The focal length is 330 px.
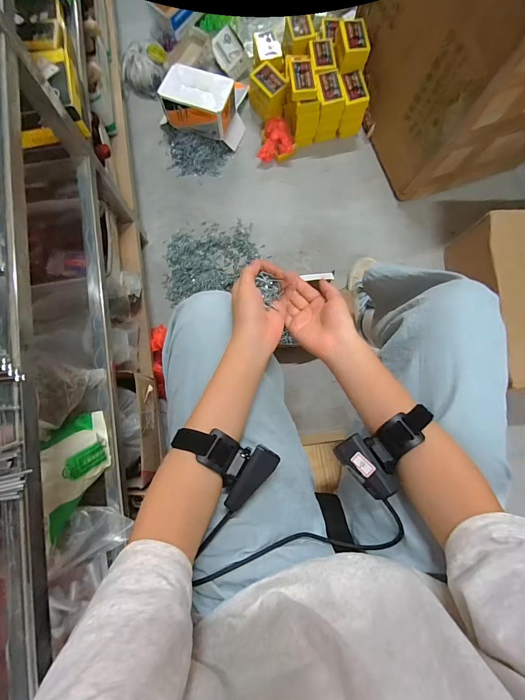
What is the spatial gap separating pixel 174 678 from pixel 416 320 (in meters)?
0.410

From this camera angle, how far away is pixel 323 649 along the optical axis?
0.264 metres

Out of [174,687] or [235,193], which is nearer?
[174,687]

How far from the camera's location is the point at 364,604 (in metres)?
0.305

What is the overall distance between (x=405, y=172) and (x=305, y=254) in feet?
1.075

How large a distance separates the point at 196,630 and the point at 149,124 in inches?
47.19

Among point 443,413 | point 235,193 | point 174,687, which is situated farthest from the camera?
point 235,193

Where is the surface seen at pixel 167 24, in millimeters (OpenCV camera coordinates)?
(-285, -975, 1003)

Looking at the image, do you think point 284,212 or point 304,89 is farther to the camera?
point 284,212

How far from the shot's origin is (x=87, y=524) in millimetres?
483

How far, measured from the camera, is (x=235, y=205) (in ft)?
3.186

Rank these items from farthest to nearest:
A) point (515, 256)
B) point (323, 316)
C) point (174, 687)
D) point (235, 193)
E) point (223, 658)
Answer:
point (235, 193) → point (515, 256) → point (323, 316) → point (223, 658) → point (174, 687)

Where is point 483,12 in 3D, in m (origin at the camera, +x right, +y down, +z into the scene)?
(0.372, -0.567, 0.561)

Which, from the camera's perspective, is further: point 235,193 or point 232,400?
point 235,193

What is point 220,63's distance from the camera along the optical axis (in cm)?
98.0

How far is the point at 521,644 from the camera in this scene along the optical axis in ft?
0.719

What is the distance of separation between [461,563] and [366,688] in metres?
0.133

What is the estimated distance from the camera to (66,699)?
0.194 meters

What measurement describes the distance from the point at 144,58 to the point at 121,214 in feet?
1.708

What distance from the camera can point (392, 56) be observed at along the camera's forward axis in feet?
2.600

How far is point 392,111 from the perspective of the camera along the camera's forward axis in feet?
2.833

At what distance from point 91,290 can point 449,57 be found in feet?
2.670

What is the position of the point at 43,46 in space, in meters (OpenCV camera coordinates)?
(-0.369, -0.511, 0.563)
